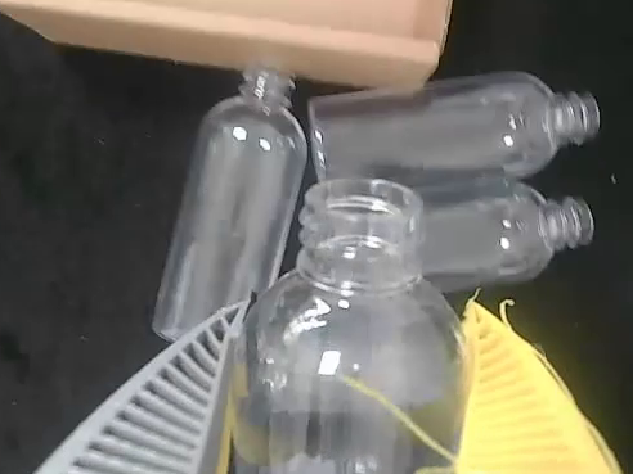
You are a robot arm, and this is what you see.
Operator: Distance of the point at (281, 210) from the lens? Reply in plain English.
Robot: The camera is separated from the point at (281, 210) by 0.241 metres.
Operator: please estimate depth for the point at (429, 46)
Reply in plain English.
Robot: The point at (429, 46) sits 0.180 metres from the camera.
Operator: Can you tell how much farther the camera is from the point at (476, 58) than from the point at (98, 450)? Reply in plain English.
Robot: Depth-wise, the point at (476, 58) exceeds the point at (98, 450) by 0.163 metres.
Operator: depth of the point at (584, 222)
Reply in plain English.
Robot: From the lens, the point at (584, 222) is about 0.250 metres away.
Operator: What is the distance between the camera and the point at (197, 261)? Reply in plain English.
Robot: The point at (197, 261) is at a depth of 0.243 metres.
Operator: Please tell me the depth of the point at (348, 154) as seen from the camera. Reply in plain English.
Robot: From where the picture was taken, the point at (348, 154) is about 0.228 metres away.
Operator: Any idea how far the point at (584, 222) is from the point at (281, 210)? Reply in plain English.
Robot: The straight-line distance between the point at (584, 222) and the point at (281, 210) is 0.131 metres.
